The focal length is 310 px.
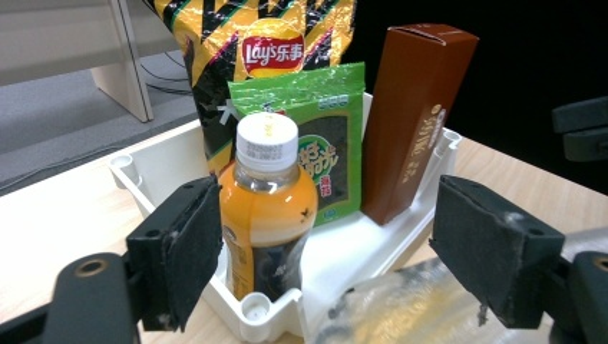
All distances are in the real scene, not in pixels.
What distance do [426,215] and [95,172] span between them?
0.370 metres

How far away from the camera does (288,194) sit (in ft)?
0.529

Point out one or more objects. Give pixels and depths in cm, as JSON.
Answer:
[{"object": "bottle", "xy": [266, 208], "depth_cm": 15.9}]

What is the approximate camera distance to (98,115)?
1628 mm

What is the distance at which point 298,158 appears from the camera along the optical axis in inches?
10.75

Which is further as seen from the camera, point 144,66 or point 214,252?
point 144,66

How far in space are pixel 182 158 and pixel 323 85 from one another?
15.2cm

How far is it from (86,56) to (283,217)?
4.979 ft

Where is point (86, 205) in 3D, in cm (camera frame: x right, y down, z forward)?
(-22.5, 3.4, 31.9)

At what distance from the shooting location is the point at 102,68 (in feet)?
5.412

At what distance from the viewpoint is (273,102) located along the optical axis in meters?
0.244

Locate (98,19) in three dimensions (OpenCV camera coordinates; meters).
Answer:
(-0.834, -0.621, 1.249)

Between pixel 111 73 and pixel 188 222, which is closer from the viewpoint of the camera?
pixel 188 222

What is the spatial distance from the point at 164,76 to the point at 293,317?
2.184 meters

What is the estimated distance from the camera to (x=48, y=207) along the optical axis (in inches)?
12.36

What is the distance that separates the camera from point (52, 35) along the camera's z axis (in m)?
1.165

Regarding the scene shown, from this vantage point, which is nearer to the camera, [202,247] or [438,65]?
[202,247]

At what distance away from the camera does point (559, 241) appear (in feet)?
0.213
